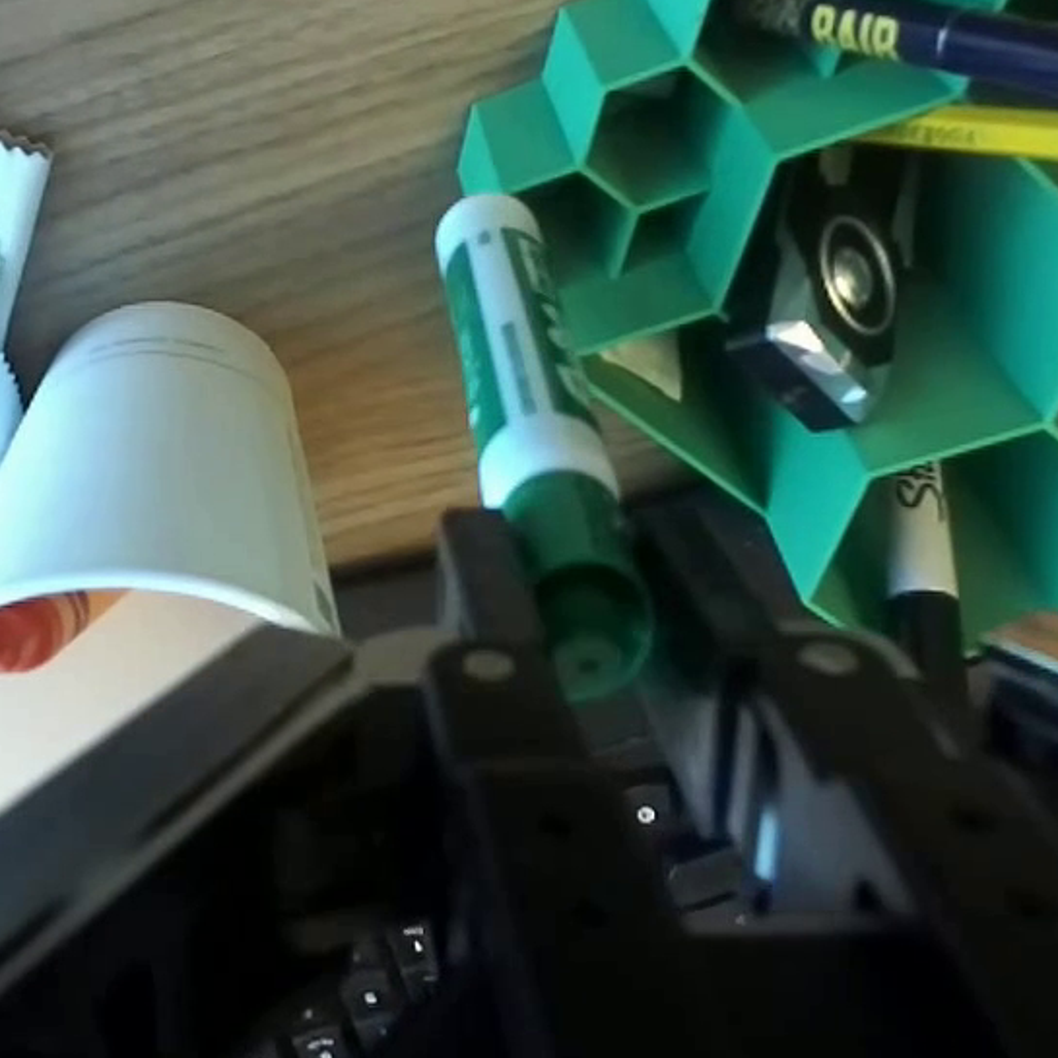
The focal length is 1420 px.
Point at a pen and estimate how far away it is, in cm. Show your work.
Location: (523, 342)
Edge pixels: (478, 465), (598, 427)
Span in the image = √((598 - 478)² + (465 - 427)²) = 126 px
Physical span ≈ 1.6 cm
Distance = focal length · physical span / span in the image = 1420 · 1.6 / 126 = 18.0 cm
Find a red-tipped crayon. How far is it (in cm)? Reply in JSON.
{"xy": [35, 628], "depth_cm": 23.3}
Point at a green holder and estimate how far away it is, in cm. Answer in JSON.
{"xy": [1057, 323], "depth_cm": 22.8}
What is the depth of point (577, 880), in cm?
9.0
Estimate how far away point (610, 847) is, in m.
0.094
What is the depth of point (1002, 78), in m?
0.204
